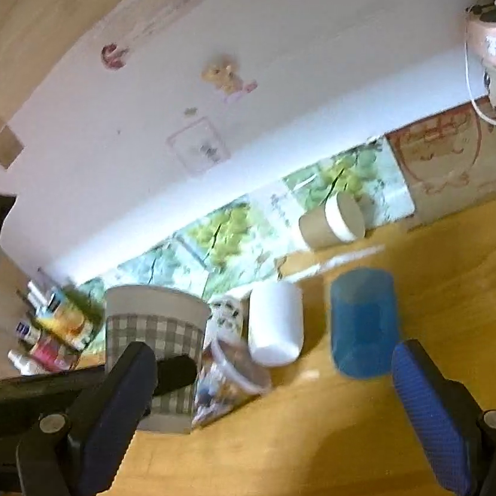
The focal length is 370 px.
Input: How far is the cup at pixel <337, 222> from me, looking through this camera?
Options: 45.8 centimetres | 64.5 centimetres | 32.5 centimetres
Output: 45.8 centimetres
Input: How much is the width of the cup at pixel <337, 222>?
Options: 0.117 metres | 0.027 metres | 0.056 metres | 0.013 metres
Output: 0.056 metres
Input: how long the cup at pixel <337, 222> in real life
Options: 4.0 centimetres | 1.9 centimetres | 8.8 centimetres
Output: 8.8 centimetres
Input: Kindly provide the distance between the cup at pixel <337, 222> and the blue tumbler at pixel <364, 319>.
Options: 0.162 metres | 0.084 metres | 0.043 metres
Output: 0.162 metres
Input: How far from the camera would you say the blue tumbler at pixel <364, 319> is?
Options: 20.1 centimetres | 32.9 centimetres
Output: 32.9 centimetres
